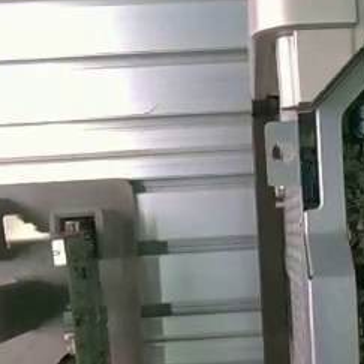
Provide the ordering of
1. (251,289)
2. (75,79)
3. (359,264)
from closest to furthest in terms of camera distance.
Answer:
(359,264)
(251,289)
(75,79)

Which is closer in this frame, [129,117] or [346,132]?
[346,132]

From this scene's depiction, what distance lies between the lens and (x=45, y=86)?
15.62 inches

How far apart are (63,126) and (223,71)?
0.351ft

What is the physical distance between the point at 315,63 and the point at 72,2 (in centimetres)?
23.0

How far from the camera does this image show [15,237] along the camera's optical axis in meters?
0.26

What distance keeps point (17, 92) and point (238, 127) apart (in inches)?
5.56

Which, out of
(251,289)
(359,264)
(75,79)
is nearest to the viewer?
(359,264)

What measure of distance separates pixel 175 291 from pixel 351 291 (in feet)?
0.62

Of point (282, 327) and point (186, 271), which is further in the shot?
point (186, 271)

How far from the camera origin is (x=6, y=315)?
33.4 centimetres

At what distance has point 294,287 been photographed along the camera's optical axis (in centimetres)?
29.3

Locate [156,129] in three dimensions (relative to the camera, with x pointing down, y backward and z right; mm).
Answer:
(-32, -385, -15)

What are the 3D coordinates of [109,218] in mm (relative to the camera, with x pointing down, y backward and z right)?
(22, -356, -41)

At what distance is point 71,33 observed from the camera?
0.40 meters

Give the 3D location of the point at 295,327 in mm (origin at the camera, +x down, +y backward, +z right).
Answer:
(73, -289, 57)

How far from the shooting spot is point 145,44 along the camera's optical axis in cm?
39.0

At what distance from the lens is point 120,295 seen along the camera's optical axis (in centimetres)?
37.6

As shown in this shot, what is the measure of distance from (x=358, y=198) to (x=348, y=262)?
0.498 feet

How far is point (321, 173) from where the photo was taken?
22.1cm

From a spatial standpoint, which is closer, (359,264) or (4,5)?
(359,264)

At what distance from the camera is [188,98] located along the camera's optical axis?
1.260ft

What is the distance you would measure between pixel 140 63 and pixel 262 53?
0.16 metres
